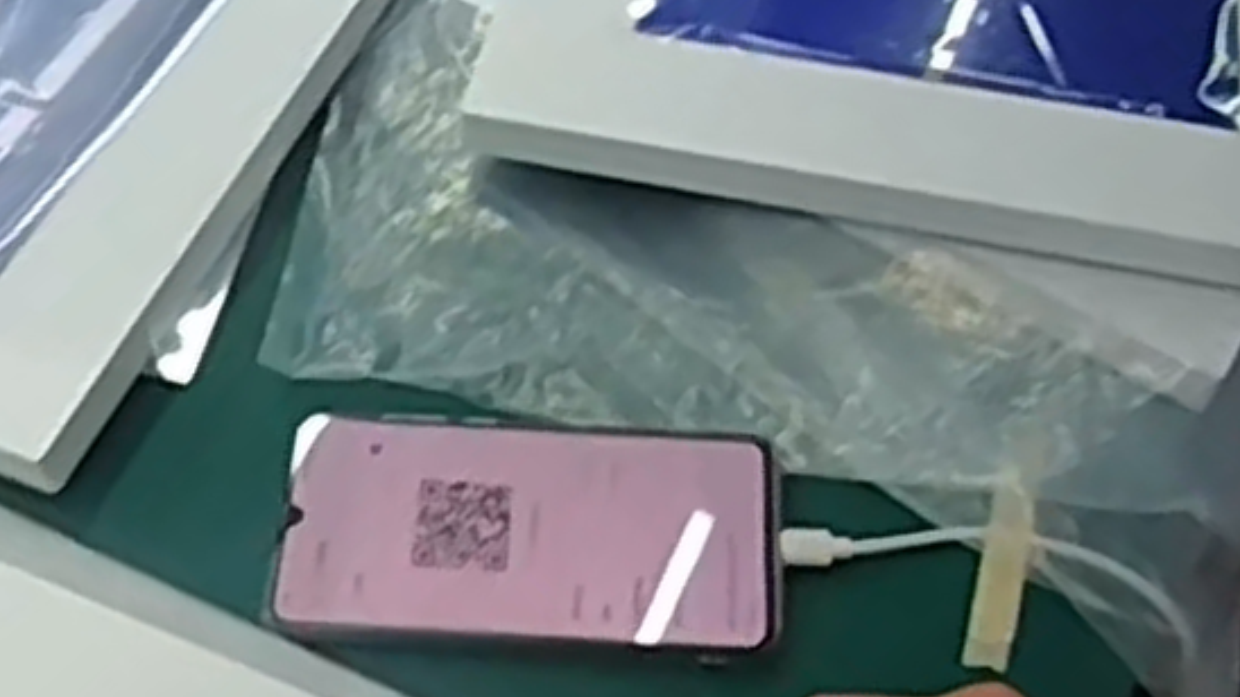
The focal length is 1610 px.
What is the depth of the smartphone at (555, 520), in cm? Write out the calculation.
Opposite edges: (280, 540), (781, 562)
True size across the line of sight ≈ 14.9 cm
Size in pixels = √((781 − 280)² + (562 − 540)²) = 501 px
Distance = focal length × true size ÷ size in pixels = 1610 × 14.9 ÷ 501 = 47.9 cm
